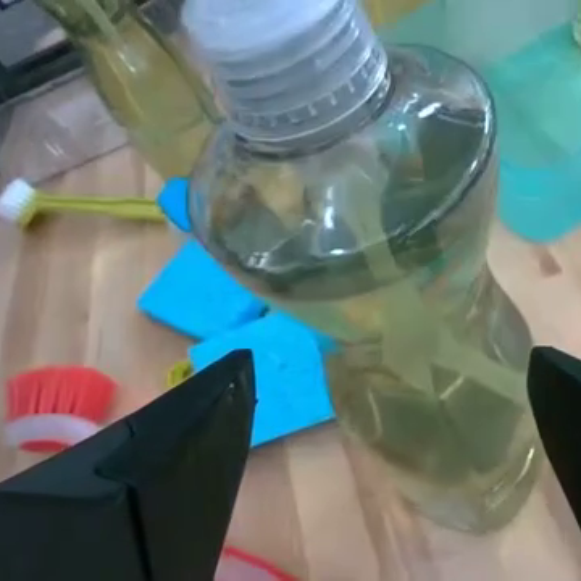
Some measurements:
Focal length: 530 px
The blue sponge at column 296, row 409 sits 17.7 centimetres from the gripper's fingertips.
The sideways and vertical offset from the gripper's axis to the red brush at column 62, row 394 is 18.5 centimetres to the left and 11.3 centimetres down.
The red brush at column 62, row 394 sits 27.6 centimetres from the gripper's fingertips.
